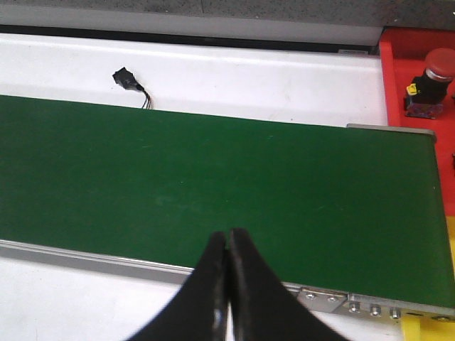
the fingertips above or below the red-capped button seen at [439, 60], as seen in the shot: Below
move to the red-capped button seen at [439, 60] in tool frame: Right by 21.2 centimetres / up by 4.4 centimetres / forward by 26.1 centimetres
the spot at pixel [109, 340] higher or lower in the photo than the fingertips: Lower
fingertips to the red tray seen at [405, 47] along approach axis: 35.9 centimetres
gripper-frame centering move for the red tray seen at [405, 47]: Right by 22.3 centimetres / up by 5.2 centimetres
